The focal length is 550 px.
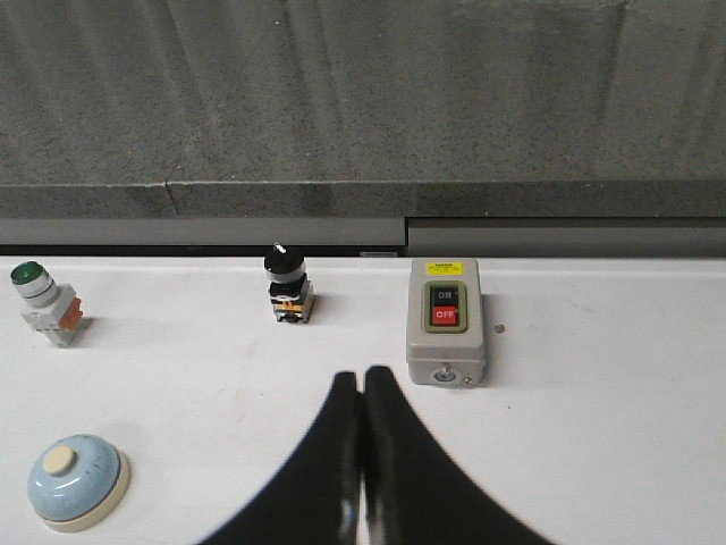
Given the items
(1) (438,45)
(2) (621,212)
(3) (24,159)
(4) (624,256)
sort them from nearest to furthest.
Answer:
(2) (621,212)
(4) (624,256)
(3) (24,159)
(1) (438,45)

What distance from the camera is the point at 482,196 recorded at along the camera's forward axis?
48.7 cm

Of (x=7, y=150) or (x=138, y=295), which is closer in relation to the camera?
(x=138, y=295)

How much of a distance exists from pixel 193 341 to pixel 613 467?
34.9cm

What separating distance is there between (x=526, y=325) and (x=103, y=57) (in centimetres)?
67.1

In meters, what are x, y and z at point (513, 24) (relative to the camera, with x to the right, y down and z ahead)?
(0.194, -0.314, 0.745)

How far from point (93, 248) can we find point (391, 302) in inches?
13.21

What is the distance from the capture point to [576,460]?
38.3cm

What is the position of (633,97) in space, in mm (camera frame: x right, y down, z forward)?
(269, -165, 565)

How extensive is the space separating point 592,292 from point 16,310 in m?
0.546

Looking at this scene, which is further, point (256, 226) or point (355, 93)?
point (355, 93)

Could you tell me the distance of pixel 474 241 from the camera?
537mm

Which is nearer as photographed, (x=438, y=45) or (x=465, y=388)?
(x=465, y=388)

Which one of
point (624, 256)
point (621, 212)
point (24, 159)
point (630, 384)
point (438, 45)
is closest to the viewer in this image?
point (630, 384)

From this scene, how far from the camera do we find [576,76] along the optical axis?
0.612 metres

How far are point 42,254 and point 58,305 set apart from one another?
6.72 inches

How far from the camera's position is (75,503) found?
0.369 m

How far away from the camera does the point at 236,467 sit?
0.405m

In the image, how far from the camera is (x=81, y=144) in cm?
58.8

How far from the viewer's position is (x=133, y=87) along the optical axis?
2.251 feet

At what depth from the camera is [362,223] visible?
53.7cm

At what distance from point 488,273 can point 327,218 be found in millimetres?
163

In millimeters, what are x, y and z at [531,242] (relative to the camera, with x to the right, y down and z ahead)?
(156, -17, 530)
